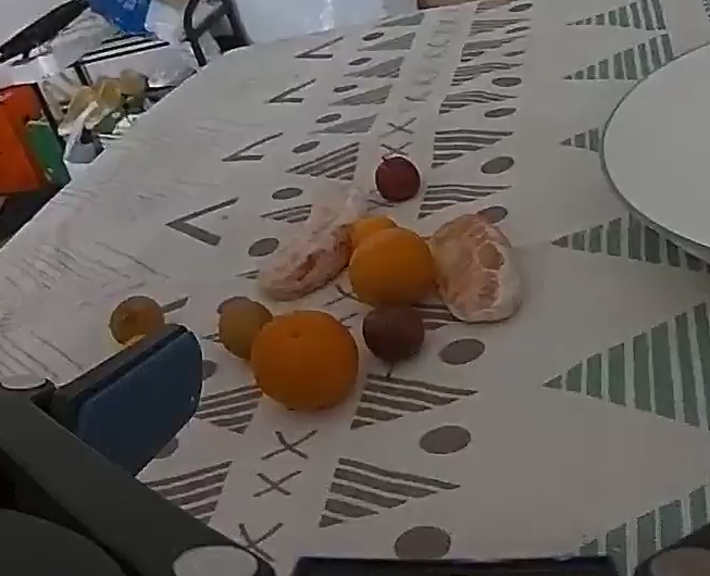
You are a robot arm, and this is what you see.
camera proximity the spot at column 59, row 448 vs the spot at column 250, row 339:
The spot at column 59, row 448
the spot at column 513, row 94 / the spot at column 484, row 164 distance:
7.5 cm
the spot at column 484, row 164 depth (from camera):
44.2 cm
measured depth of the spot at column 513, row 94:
48.8 cm
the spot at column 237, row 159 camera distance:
55.5 cm
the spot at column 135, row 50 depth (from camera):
189.3 cm
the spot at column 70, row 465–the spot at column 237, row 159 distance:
49.4 cm
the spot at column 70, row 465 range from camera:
7.5 cm
